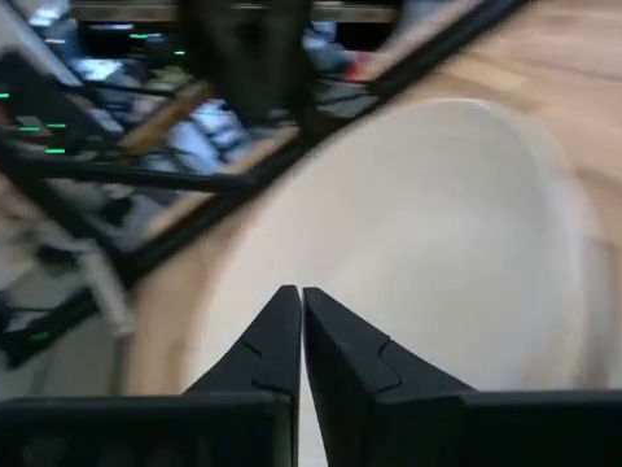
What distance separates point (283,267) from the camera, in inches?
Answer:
9.0
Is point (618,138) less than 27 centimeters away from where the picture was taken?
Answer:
No.
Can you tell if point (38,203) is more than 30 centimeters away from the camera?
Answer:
Yes.
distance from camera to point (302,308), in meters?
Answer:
0.096
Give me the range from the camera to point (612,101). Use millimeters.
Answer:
390
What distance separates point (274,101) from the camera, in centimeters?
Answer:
20.6
